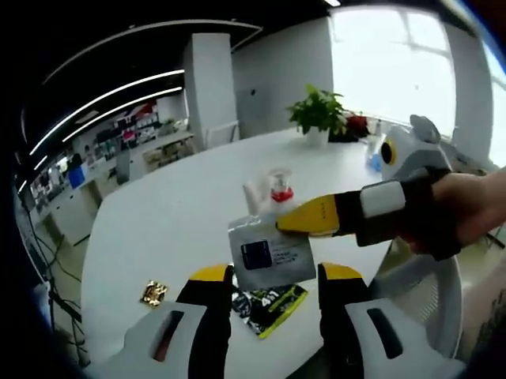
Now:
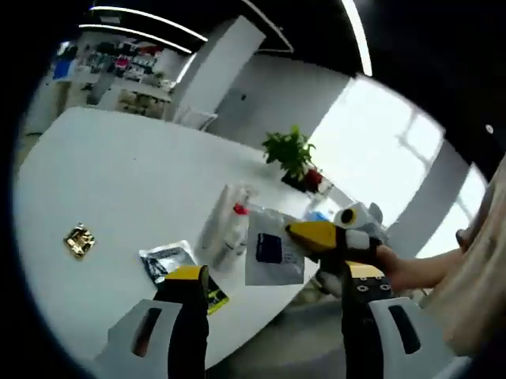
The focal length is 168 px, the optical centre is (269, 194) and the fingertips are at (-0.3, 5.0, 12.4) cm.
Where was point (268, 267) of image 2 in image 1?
[262, 272]
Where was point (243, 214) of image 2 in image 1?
[285, 199]
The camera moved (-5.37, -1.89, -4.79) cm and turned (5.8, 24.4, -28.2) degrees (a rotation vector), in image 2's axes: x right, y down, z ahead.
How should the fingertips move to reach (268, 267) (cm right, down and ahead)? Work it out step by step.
In image 1: (262, 272)
Lens distortion: small
Corrected for the turn = (262, 272) rotated by (-5.8, -24.4, 28.2) degrees = (132, 274)
Disparity in x = 132 - 268 = -136 px
Pixels from centre = 132 - 269 = -137 px
Depth = (focal length · move right - pixels from centre · move ahead) / disparity = (168 · (-5.37) - (-137) · (-4.79)) / (-136) = (-902.16 - 656.23) / (-136) = -1558.39 / (-136) = 11.5 cm
Right of the camera ≈ -0.1 cm
Down from the camera ≈ 5.3 cm
Offset = (right, down, depth) - fingertips = (-0.1, 5.3, 11.5) - (-0.3, 5.0, 12.4) = (0.2, 0.3, -0.9) cm
Between the fingers? yes
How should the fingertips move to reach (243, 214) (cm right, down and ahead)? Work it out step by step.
In image 1: (285, 199)
Lens distortion: small
Corrected for the turn = (285, 199) rotated by (-5.8, -24.4, 28.2) degrees = (205, 206)
Disparity in x = 205 - 243 = -38 px
Pixels from centre = 205 - 269 = -64 px
Depth = (focal length · move right - pixels from centre · move ahead) / disparity = (168 · (-5.37) - (-64) · (-4.79)) / (-38) = (-902.16 - 306.56) / (-38) = -1208.72 / (-38) = 31.8 cm
Right of the camera ≈ -5.1 cm
Down from the camera ≈ 3.8 cm
Offset = (right, down, depth) - fingertips = (-5.1, 3.8, 31.8) - (-0.3, 5.0, 12.4) = (-4.8, -1.2, 19.4) cm
Between the fingers? no
